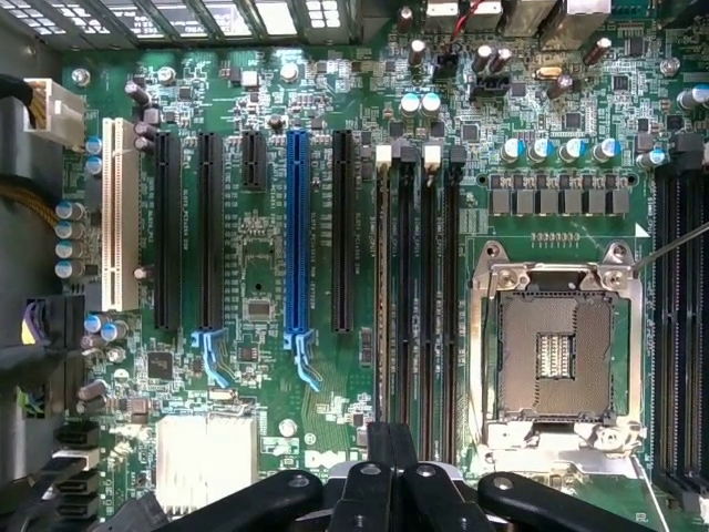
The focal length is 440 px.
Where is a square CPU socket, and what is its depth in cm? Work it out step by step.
Location: (557, 333)
Endpoints: (553, 421), (556, 293)
Span in pixels = √((556 - 553)² + (421 - 293)²) = 128 px
Actual span ≈ 5.8 cm
Distance = focal length · actual span / span in pixels = 440 · 5.8 / 128 = 19.9 cm
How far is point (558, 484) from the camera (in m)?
0.197
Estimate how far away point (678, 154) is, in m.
0.192
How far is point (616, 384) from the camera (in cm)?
19.6
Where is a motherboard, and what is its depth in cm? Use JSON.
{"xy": [321, 243], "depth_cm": 20.3}
